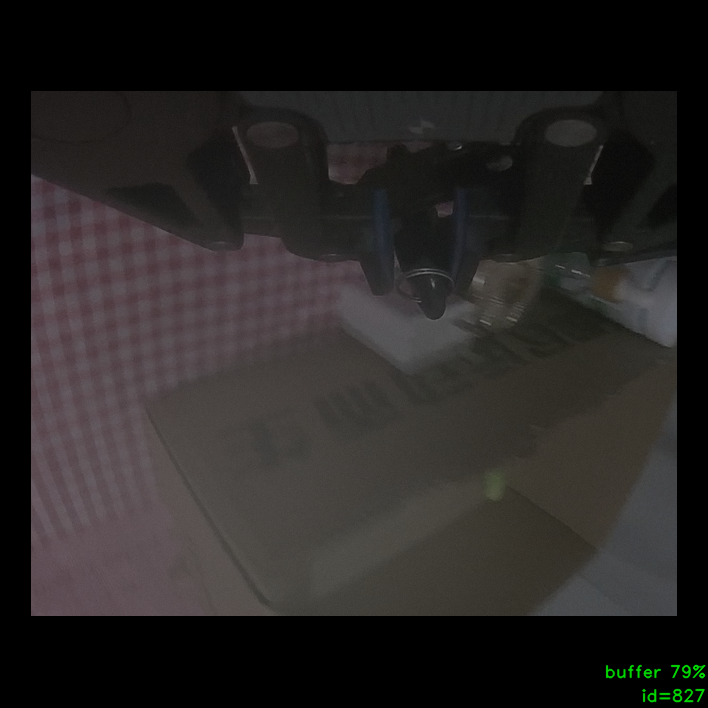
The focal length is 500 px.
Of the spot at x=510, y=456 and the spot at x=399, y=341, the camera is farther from the spot at x=399, y=341.
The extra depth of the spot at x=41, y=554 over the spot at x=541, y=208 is 12.0cm.
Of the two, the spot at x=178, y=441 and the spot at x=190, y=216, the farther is the spot at x=178, y=441.
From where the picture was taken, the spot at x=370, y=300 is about 23.3cm away.
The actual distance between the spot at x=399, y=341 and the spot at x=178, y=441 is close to 10.1cm.
